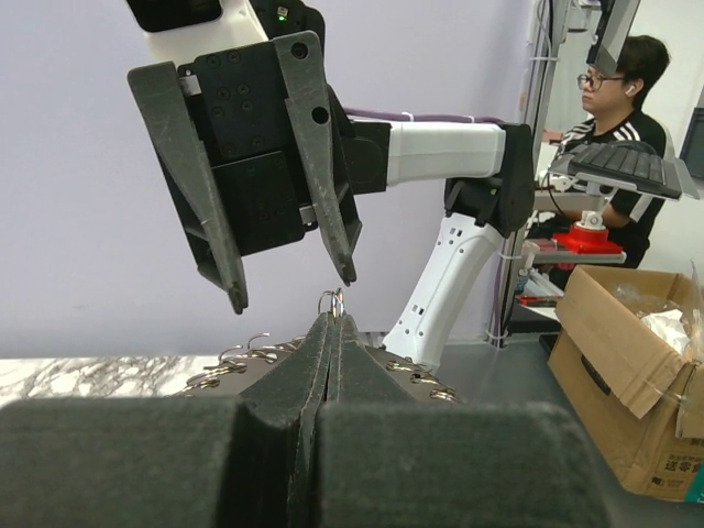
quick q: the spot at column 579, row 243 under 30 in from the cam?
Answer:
No
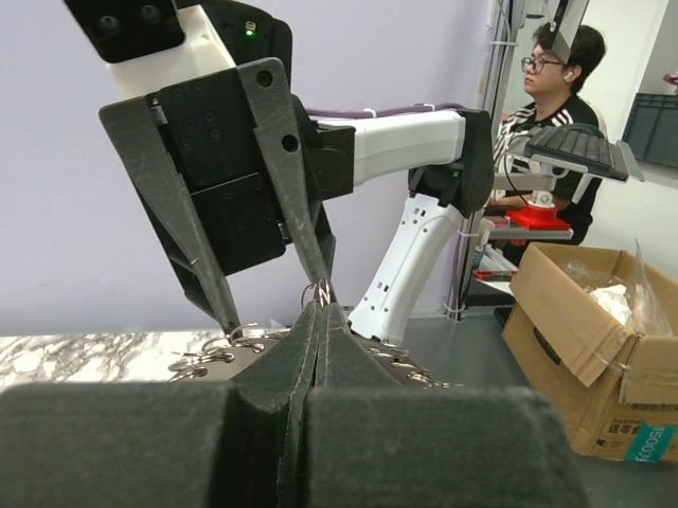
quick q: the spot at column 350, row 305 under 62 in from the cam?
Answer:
Yes
